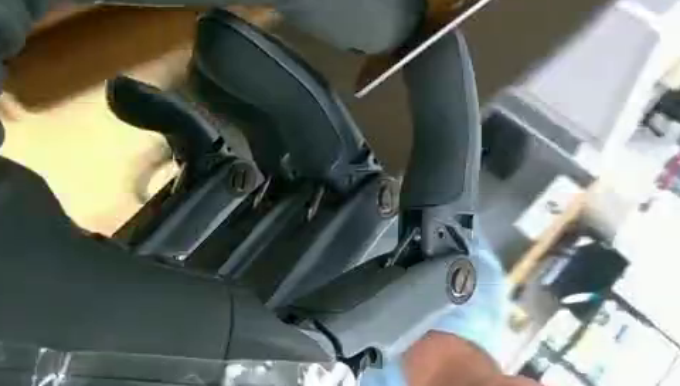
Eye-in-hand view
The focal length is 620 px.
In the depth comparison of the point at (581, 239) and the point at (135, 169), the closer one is the point at (135, 169).
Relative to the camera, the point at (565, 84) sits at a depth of twenty-six inches.
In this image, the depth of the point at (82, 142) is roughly nineteen inches.
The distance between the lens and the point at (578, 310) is one hundred six inches.
